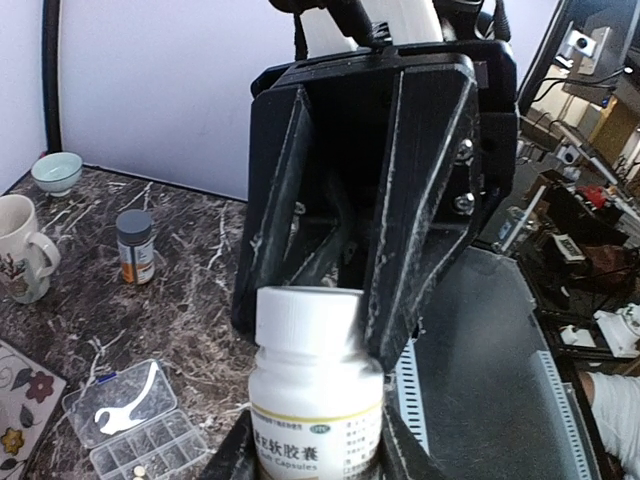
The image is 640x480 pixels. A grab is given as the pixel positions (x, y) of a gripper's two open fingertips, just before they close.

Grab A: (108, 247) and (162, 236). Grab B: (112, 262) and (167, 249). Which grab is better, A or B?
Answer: A

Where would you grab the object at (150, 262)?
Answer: [[110, 240], [159, 235]]

